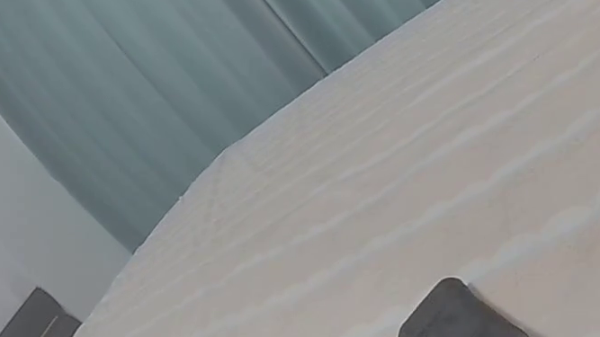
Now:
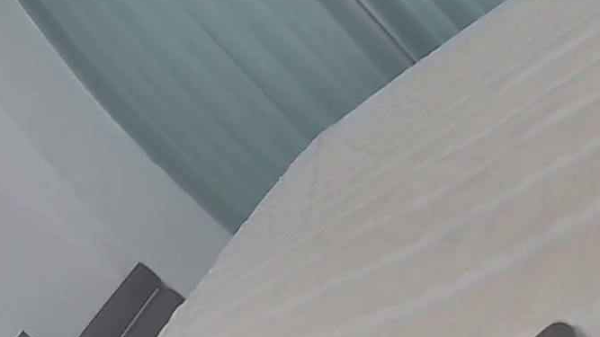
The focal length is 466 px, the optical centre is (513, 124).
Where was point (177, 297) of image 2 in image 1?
[73, 325]
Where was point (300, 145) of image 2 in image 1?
[208, 162]
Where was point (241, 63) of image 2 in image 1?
[147, 72]
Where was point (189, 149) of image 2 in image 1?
[91, 164]
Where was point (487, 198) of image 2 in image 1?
[384, 231]
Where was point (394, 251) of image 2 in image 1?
[280, 292]
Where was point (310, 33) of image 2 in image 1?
[220, 43]
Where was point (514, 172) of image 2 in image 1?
[417, 201]
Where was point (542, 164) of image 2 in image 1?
[449, 192]
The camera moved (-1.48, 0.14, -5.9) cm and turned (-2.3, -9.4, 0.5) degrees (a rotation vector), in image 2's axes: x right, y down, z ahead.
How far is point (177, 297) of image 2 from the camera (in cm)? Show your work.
Same point in image 1: (73, 325)
Lens distortion: too large to triangulate
Estimated depth ~ 191.9 cm
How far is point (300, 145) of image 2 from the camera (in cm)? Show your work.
Same point in image 1: (208, 162)
Lens distortion: too large to triangulate
Estimated depth ~ 199.6 cm
